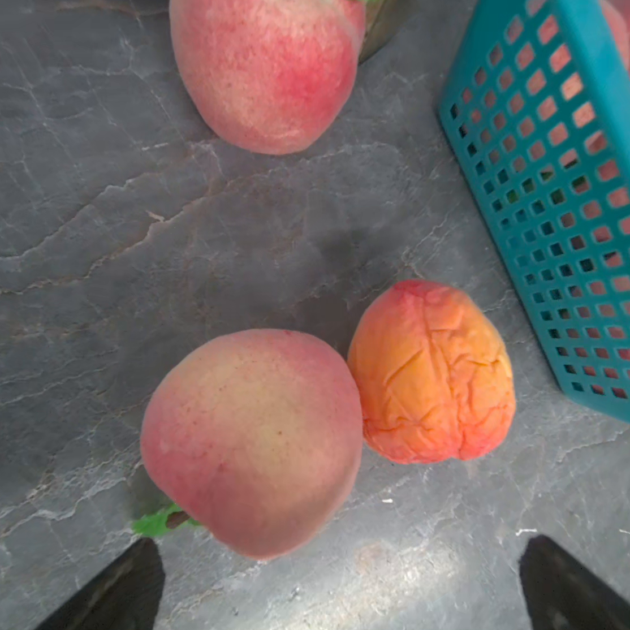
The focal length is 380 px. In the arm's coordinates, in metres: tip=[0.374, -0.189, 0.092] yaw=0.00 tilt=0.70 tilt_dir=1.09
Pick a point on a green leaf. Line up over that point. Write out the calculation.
Green leaf: pixel (168, 520)
Where the gripper would land: (314, 526)
Gap right in the image ≈ -0.042 m
Gap up in the image ≈ -0.002 m
Image right, in the arm's axes = (cos(yaw), sin(yaw)) = (cos(0.00), sin(0.00)) = (1.000, 0.000)
Image up, in the arm's axes = (-sin(yaw), cos(yaw)) = (0.000, 1.000)
Move = gap right × image right + gap up × image up = -0.042 × (1.000, 0.000) + (-0.002) × (0.000, 1.000) = (-0.042, -0.002) m
Target = tip + move = (0.374, -0.189) + (-0.042, -0.002) = (0.332, -0.191) m
Distance to move = √((-0.042)² + (-0.002)²) = 0.042 m
Lined up before moving (within 0.02 m)? 0.042 ≥ 0.02, so no
